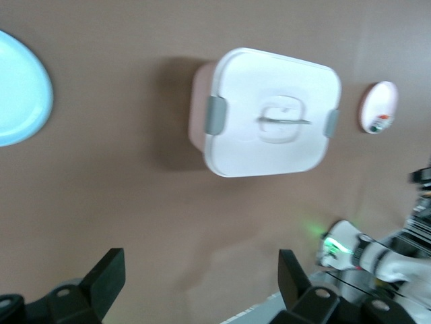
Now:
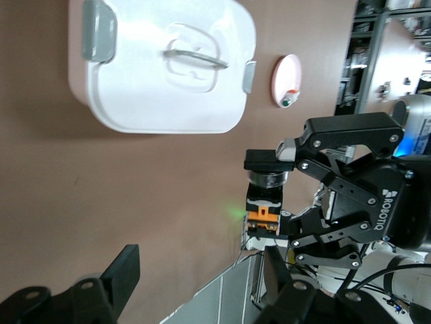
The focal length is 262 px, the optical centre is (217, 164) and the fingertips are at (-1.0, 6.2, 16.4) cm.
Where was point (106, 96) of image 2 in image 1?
[217, 156]
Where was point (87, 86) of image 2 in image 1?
[204, 147]
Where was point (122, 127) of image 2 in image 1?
[225, 175]
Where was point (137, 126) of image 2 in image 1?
[236, 173]
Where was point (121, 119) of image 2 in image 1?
[225, 169]
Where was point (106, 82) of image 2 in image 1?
[218, 146]
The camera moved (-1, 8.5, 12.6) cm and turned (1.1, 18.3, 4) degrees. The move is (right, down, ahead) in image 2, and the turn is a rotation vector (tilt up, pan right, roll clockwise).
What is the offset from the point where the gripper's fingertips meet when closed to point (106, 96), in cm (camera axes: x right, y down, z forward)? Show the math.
Match in image 1: (217, 156)
Lens distortion: small
Corrected for the turn = (217, 156) rotated by (-1.1, -18.3, -4) degrees = (130, 164)
Disparity in y = 164 - 96 = 68 px
Pixels from centre = 164 - 164 = 0 px
Depth = (focal length · move down - pixels from centre · move ahead) / disparity = (262 · 8.5 - 0 · 12.6) / 68 = (2227 - 0) / 68 = 2227 / 68 = 32.8 cm
Right of the camera ≈ -14.1 cm
Down from the camera ≈ -8.7 cm
Offset = (right, down, depth) - fingertips = (-14.1, -8.7, 32.8) - (-1.0, 6.2, 16.4) = (-13.1, -14.9, 16.4) cm
Between the fingers? no
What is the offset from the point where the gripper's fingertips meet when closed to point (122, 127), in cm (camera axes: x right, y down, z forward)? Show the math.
Match in image 1: (225, 175)
Lens distortion: small
Corrected for the turn = (225, 175) rotated by (-1.1, -18.3, -4) degrees = (140, 183)
Disparity in y = 183 - 127 = 56 px
Pixels from centre = 183 - 164 = 19 px
Depth = (focal length · move down - pixels from centre · move ahead) / disparity = (262 · 8.5 - 19 · 12.6) / 56 = (2227 - 239.4) / 56 = 1987.6 / 56 = 35.5 cm
Right of the camera = (x - centre x) · depth / focal length = (122 - 217) · 35.5 / 262 = -12.9 cm
Down from the camera = (y - centre y) · depth / focal length = (127 - 164) · 35.5 / 262 = -5.0 cm
Offset = (right, down, depth) - fingertips = (-12.9, -5.0, 35.5) - (-1.0, 6.2, 16.4) = (-11.9, -11.2, 19.1) cm
Between the fingers? no
